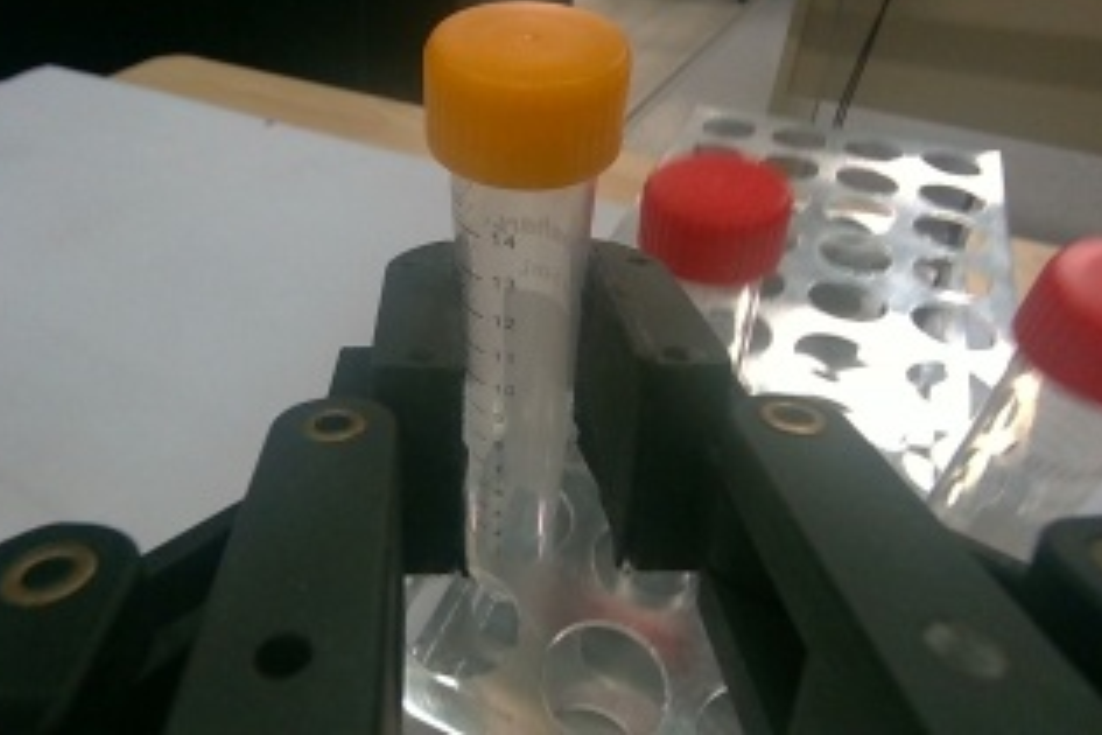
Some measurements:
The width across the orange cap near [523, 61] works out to 1.8 centimetres.
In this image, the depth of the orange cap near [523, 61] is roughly 6.4 centimetres.
